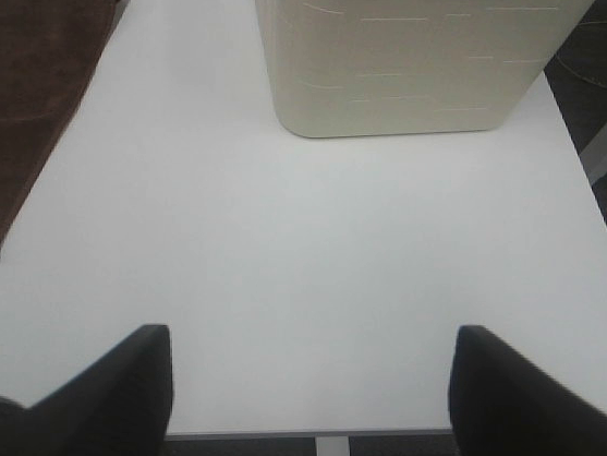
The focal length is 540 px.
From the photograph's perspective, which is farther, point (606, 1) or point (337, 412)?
point (606, 1)

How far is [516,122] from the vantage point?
1.739ft

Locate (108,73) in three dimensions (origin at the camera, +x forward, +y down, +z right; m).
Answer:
(0.491, -0.138, -0.174)

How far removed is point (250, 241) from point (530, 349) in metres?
0.214

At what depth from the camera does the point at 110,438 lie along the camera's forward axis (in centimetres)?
8.8

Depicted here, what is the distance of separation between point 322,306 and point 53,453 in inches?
12.51

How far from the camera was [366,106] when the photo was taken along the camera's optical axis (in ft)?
1.421

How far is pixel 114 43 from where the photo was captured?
0.516 meters

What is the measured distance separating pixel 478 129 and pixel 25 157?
0.375 meters

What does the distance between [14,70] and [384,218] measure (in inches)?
13.11

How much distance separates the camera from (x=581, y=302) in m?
0.412

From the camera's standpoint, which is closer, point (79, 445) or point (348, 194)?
point (79, 445)

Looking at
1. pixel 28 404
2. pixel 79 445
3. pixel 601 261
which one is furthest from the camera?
pixel 601 261

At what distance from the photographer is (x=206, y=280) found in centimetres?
38.3

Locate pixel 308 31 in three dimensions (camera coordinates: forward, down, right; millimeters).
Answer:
(355, -128, 4)

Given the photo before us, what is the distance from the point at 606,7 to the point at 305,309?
2.174 metres

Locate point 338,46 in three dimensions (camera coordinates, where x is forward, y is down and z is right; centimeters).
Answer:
(36.8, -12.3, 2.4)

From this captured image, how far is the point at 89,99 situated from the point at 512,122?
39.0 centimetres

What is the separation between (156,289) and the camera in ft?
1.224

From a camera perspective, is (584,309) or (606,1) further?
(606,1)

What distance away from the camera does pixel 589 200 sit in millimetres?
481

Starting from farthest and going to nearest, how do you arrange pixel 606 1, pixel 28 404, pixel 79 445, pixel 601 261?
pixel 606 1
pixel 601 261
pixel 28 404
pixel 79 445

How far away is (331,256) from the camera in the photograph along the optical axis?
410mm
